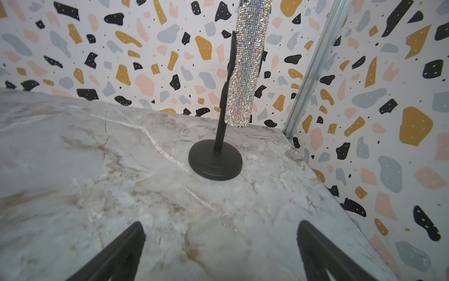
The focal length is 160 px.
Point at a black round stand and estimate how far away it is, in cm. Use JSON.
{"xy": [219, 166], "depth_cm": 29.7}
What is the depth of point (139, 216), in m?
0.210
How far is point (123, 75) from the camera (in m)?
0.467
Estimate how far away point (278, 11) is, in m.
0.425
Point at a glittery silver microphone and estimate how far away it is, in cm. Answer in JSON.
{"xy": [248, 45], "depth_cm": 19.3}
